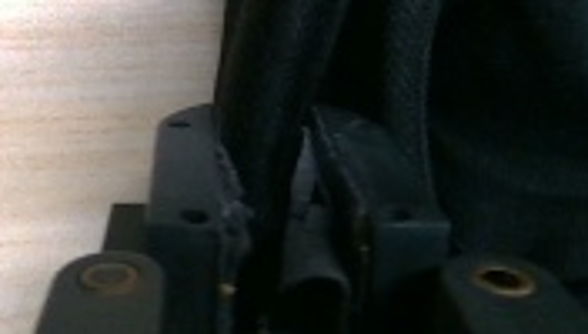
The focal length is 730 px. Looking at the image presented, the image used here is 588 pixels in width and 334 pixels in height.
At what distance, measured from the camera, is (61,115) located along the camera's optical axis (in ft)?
0.393

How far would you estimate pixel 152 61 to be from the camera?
124 millimetres

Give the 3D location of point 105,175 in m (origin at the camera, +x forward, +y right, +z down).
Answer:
(0.123, -0.033, 0.001)

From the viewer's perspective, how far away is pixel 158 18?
0.407 feet

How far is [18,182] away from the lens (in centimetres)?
11.8

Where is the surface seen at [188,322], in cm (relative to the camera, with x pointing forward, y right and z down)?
(7.7, -1.1, 1.6)

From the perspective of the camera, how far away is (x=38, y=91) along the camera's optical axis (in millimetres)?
118

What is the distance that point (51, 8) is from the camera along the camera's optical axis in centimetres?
11.8

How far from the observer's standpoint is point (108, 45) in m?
0.122

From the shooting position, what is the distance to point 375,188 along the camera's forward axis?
8.4cm

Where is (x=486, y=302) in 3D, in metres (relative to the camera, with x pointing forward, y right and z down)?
(0.073, 0.018, 0.013)

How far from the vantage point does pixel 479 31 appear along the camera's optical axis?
12.2 cm
